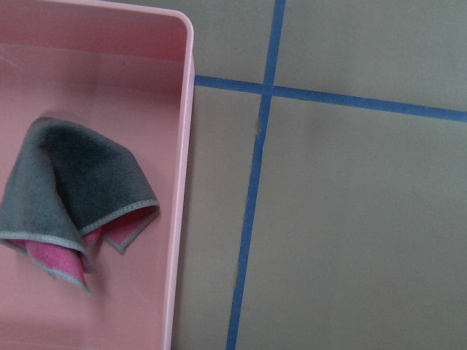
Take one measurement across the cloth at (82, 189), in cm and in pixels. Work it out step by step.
Physical size ≈ 12.9 cm
Endpoints: (41, 267), (109, 139)
Size in the image = √((109 − 41)² + (267 − 139)²) = 145 px
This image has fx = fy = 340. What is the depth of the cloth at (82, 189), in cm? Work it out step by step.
Depth = focal length × physical size / size in the image = 340 × 12.9 / 145 = 30.2 cm
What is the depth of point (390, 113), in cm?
34.5
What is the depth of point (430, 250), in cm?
35.8
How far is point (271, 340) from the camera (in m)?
0.362
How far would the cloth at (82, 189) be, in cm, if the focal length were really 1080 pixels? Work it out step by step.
Depth = focal length × physical size / size in the image = 1080 × 12.9 / 145 = 96.1 cm
